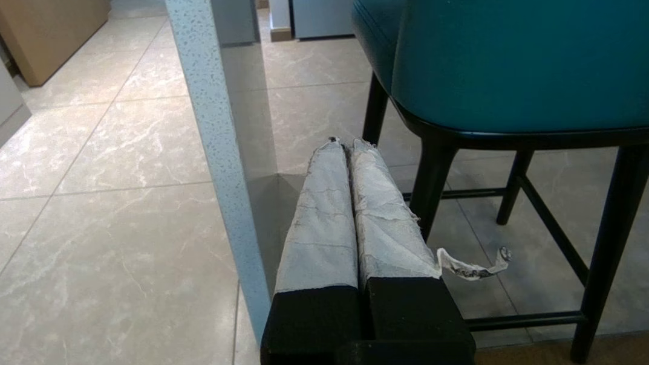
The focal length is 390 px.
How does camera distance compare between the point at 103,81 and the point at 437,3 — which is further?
the point at 103,81

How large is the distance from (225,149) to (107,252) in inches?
31.18

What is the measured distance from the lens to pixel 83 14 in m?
2.29

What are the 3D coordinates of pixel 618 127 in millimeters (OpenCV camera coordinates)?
(311, -58, 419)

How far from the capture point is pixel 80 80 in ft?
6.22

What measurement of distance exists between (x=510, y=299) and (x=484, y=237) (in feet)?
0.63

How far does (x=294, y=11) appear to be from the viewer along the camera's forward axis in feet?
6.89

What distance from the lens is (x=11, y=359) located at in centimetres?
82.6

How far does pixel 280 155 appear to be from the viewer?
4.525 ft

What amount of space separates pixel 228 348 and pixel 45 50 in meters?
1.92

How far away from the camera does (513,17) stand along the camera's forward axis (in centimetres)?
32.7

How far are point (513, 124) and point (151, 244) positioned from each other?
970 mm

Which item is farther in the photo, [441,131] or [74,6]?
[74,6]

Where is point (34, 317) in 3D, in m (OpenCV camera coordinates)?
(-0.690, 0.322, 0.900)

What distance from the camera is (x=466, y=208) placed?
1.15 m

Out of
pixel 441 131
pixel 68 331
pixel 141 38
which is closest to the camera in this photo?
pixel 441 131

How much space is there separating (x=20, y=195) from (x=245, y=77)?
44.71 inches

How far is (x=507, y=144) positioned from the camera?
0.44 m

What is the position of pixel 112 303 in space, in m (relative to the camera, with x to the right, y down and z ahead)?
(-0.511, 0.291, 0.924)

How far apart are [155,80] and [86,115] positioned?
384 mm

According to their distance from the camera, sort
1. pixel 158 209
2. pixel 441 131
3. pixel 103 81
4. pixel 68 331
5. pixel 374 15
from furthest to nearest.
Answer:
pixel 103 81
pixel 158 209
pixel 68 331
pixel 374 15
pixel 441 131

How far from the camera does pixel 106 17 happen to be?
2570mm
